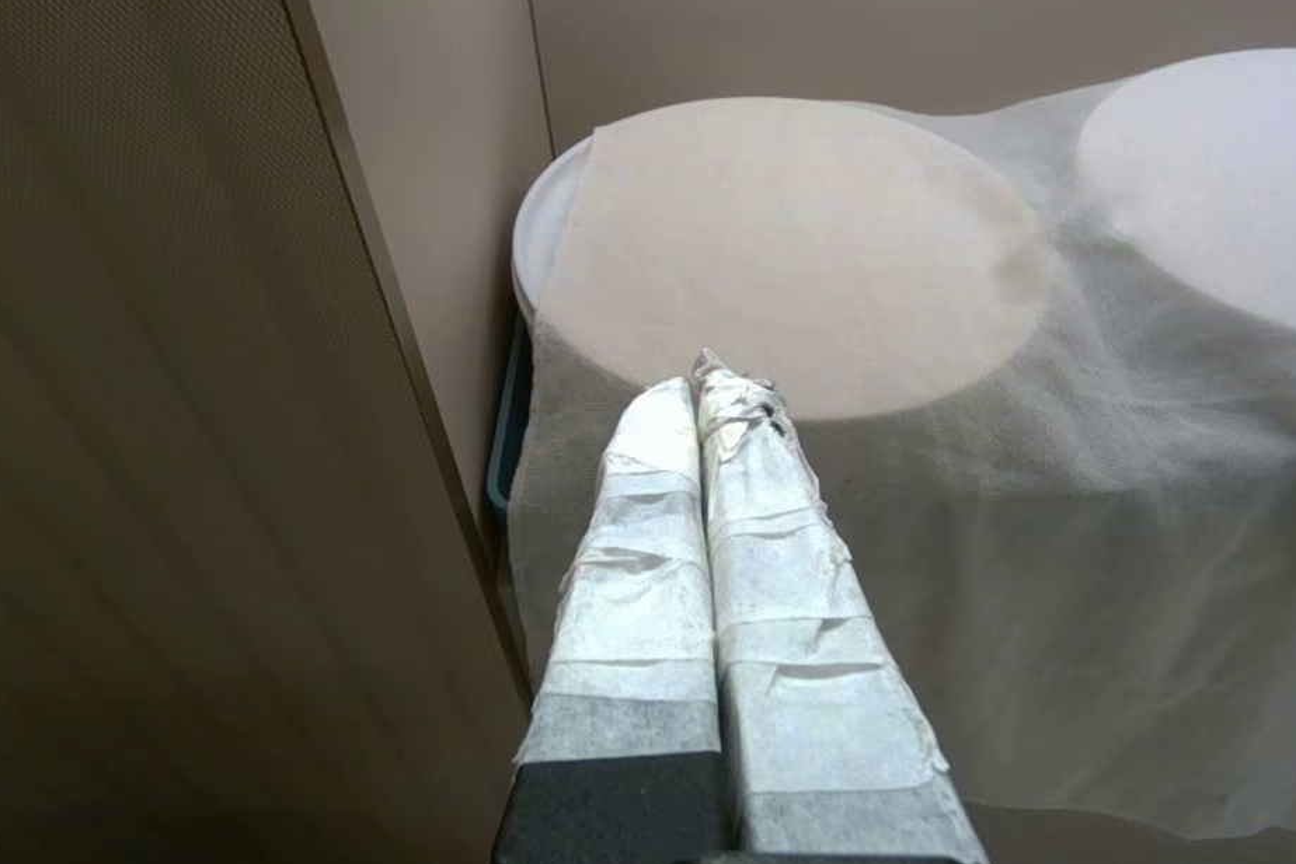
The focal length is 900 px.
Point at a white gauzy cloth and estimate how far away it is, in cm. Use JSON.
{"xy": [1176, 532], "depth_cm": 35.5}
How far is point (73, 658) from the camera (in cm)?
41.9
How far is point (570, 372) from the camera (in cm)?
36.8
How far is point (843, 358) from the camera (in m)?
0.360
